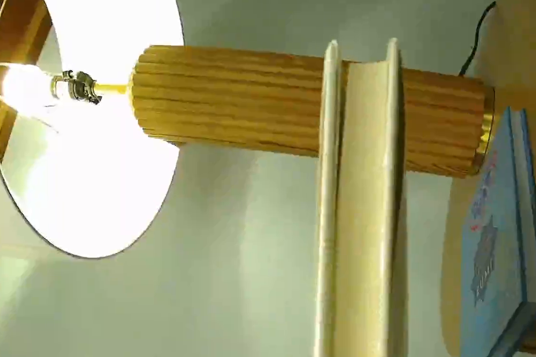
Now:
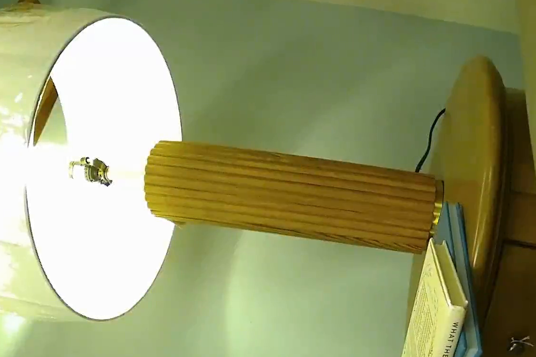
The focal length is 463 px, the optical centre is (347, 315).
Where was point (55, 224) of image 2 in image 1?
[51, 153]
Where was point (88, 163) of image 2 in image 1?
[72, 77]
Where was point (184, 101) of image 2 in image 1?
[188, 9]
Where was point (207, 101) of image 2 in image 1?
[218, 9]
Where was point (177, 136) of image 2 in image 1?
[176, 43]
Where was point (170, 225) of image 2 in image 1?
[173, 150]
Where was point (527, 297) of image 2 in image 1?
out of view
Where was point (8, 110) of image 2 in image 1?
out of view
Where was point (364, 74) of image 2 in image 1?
out of view
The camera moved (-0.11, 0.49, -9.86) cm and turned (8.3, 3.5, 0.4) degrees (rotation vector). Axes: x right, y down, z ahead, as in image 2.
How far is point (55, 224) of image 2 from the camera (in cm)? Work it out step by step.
In image 1: (51, 153)
Lens distortion: too large to triangulate
Depth by eye: about 89.5 cm
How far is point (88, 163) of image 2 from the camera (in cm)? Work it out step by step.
In image 1: (72, 77)
Lens distortion: too large to triangulate
Depth by eye: about 67.1 cm
